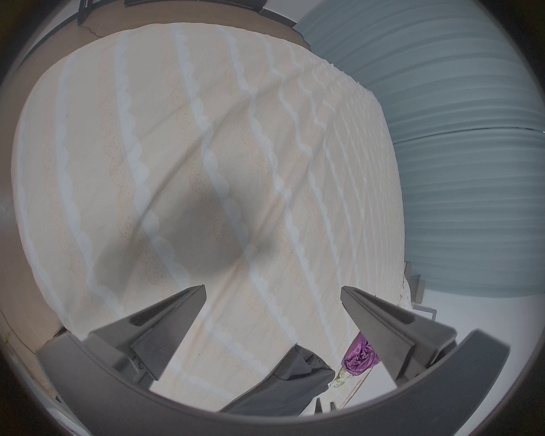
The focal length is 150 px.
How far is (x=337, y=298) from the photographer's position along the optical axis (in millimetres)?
283

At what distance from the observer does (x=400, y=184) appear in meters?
0.816

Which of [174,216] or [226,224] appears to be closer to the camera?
[174,216]

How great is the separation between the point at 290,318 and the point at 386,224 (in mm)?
560

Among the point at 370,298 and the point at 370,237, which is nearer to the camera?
the point at 370,298

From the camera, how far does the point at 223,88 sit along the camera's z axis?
14.0cm

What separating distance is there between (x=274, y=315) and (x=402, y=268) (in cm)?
136.7

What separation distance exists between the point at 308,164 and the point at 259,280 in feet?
0.608

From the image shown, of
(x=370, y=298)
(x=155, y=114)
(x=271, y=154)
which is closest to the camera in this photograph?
(x=370, y=298)

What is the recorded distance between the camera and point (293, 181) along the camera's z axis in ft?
0.672

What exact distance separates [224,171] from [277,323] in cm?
22.0

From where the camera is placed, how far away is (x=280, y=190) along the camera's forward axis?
0.626ft

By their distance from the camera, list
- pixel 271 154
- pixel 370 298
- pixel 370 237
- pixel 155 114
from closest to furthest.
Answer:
pixel 370 298
pixel 155 114
pixel 271 154
pixel 370 237

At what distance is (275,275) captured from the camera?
18.8cm

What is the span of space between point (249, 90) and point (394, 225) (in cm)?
85.6

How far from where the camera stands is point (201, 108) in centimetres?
12.9

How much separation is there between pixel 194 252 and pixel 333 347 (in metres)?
0.448

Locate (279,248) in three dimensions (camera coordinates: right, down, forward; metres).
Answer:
(0.011, 0.040, 0.192)

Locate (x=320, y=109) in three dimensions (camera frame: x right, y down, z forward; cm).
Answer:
(9.8, -21.9, 24.8)

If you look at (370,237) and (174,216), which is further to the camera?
(370,237)

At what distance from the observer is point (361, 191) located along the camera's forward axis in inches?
13.57

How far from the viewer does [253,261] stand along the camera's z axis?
16.9cm

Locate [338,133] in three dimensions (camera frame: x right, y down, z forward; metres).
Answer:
(0.151, -0.191, 0.288)
